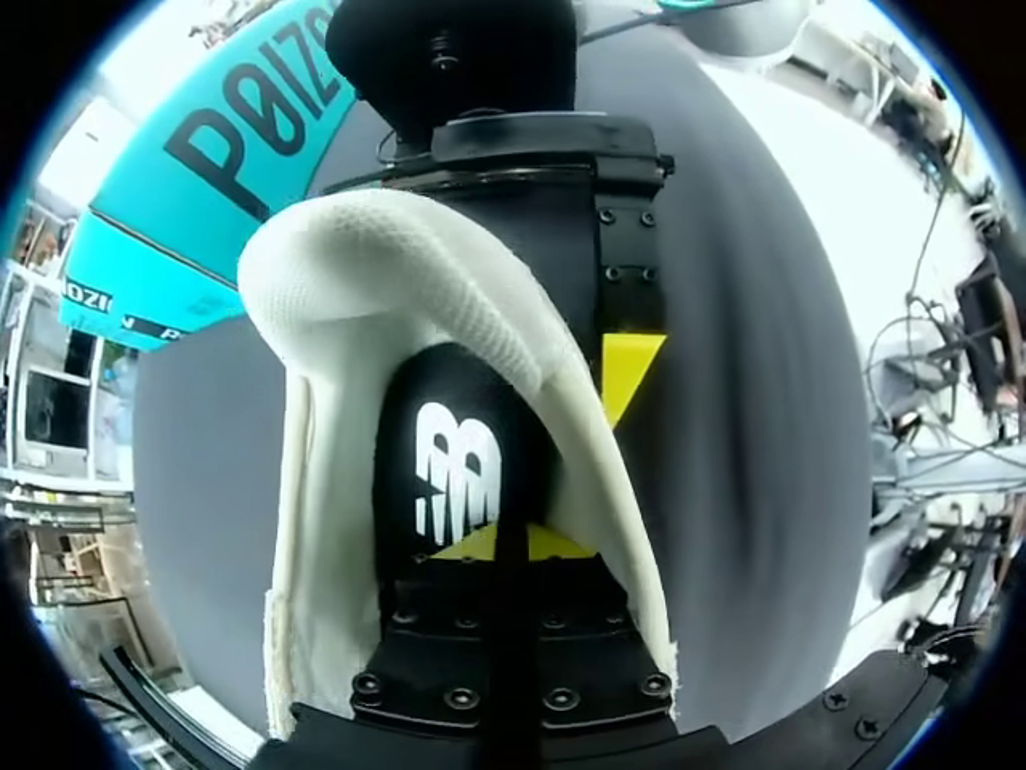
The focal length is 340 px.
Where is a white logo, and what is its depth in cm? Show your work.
Location: (472, 490)
Endpoints: (417, 474), (499, 474)
Size in the image = 499 - 417 = 82 px
Actual size ≈ 2.9 cm
Distance from the camera = focal length · actual size / size in the image = 340 · 2.9 / 82 = 12.0 cm
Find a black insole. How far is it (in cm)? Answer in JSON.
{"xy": [436, 472], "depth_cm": 11.4}
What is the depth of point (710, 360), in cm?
13.3
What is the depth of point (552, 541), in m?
0.099
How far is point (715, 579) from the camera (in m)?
0.117
